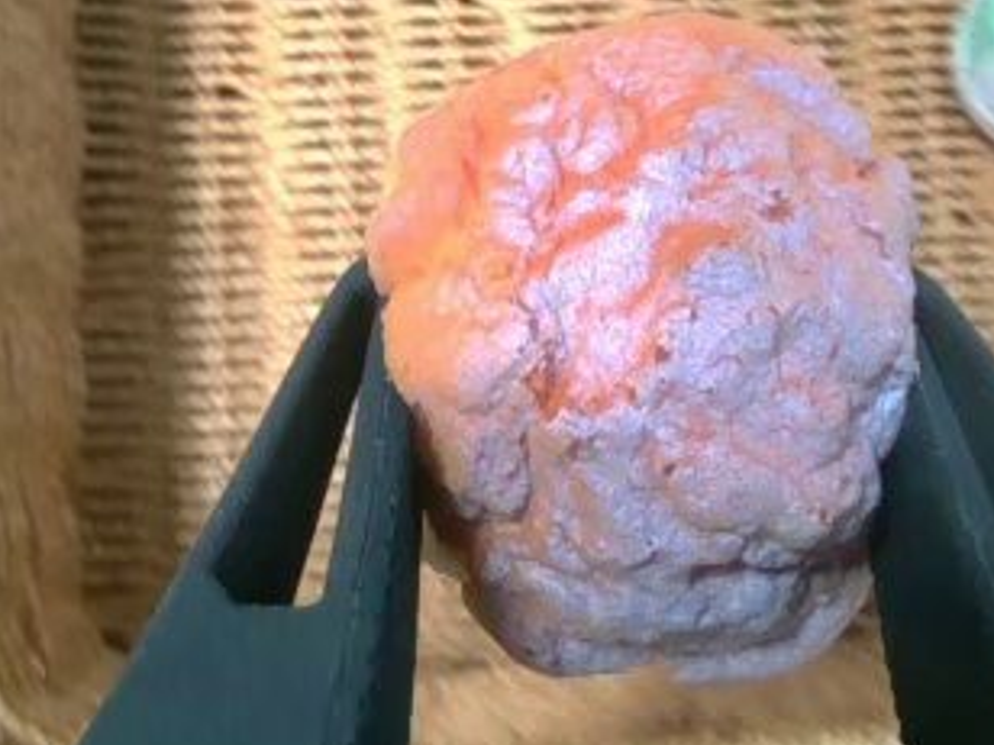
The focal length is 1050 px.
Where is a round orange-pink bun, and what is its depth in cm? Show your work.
Pixel: (643, 230)
Edge pixels: (411, 399), (907, 311)
Apparent span = sqrt((907 - 411)^2 + (399 - 311)^2) = 504 px
Real span ≈ 4.3 cm
Depth = focal length * real span / apparent span = 1050 * 4.3 / 504 = 9.0 cm
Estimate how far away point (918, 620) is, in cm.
8.9
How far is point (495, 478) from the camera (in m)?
0.09
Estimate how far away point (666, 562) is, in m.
0.09
